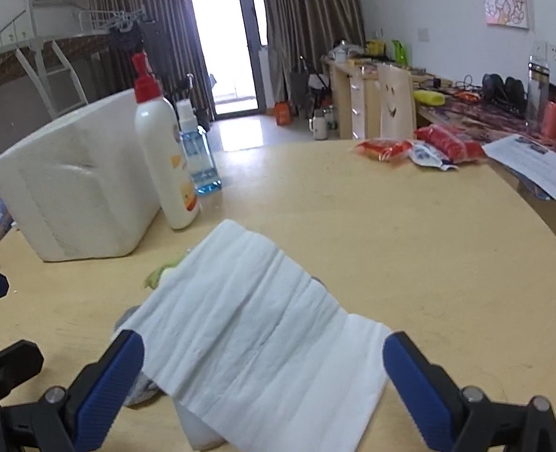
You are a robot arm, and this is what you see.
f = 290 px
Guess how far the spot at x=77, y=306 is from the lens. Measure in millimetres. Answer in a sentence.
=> The camera is separated from the spot at x=77, y=306 by 232 millimetres.
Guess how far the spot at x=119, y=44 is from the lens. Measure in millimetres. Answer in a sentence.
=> The camera is separated from the spot at x=119, y=44 by 2073 millimetres.
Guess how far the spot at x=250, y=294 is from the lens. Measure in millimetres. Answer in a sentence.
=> The camera is separated from the spot at x=250, y=294 by 172 millimetres.
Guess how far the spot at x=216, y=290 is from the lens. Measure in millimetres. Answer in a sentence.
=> The camera is separated from the spot at x=216, y=290 by 168 millimetres.
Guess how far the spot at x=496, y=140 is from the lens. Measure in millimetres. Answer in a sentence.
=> The camera is separated from the spot at x=496, y=140 by 482 millimetres.
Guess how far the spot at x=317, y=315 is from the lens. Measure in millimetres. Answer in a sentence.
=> The camera is separated from the spot at x=317, y=315 by 181 millimetres.
